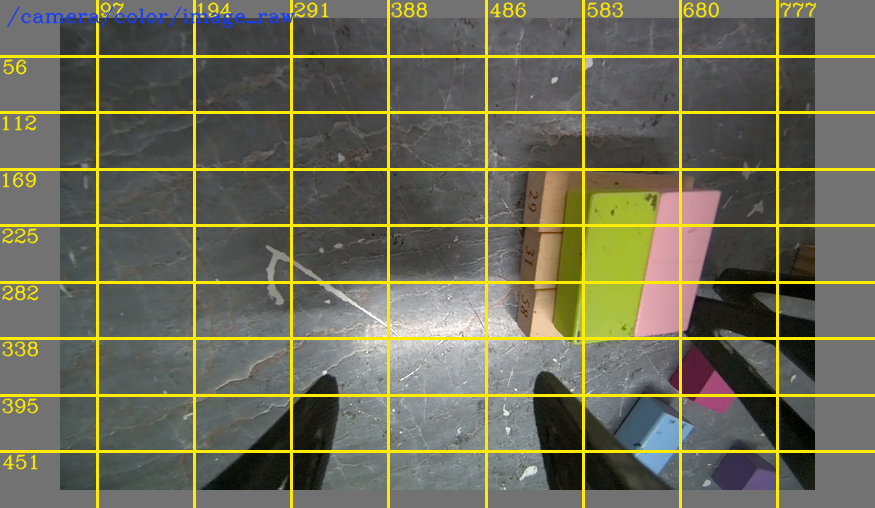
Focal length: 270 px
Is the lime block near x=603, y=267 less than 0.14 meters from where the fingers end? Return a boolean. True
